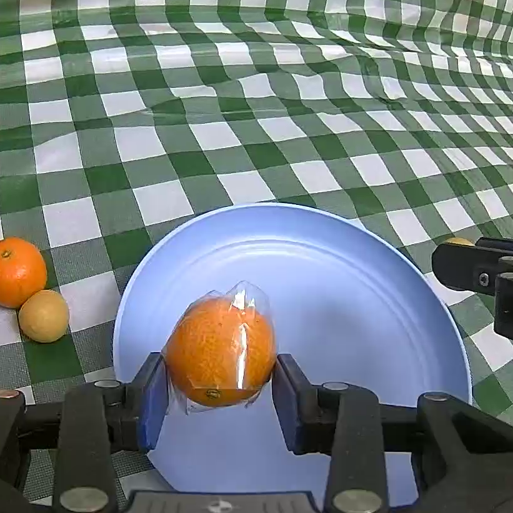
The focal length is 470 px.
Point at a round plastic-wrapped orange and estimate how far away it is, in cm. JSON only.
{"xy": [220, 352], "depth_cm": 14.0}
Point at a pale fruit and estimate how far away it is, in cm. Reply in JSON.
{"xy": [43, 318], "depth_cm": 22.6}
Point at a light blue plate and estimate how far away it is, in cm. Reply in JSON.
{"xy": [355, 313], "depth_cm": 27.8}
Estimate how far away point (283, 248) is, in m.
0.293
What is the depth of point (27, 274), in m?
0.234
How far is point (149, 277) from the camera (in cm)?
24.5
